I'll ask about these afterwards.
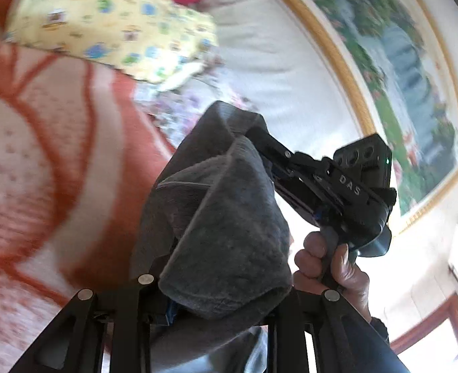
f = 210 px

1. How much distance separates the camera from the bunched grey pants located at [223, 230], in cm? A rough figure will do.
8
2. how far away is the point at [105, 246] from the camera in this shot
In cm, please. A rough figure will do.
18
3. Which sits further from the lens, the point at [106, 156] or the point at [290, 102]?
point at [290, 102]
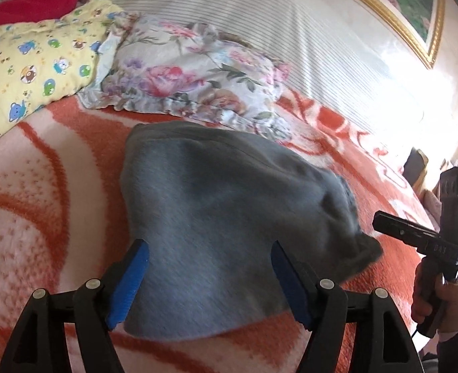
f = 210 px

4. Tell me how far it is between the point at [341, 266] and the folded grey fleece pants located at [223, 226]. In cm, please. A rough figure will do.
15
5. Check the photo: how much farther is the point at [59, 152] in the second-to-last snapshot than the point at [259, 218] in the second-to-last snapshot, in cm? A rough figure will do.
8
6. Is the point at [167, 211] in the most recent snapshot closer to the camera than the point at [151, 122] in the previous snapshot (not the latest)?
Yes.
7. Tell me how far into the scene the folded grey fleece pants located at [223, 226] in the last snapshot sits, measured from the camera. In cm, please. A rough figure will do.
18
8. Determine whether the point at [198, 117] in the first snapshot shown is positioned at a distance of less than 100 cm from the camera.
Yes.
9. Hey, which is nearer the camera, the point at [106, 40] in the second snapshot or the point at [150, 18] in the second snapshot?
point at [106, 40] in the second snapshot
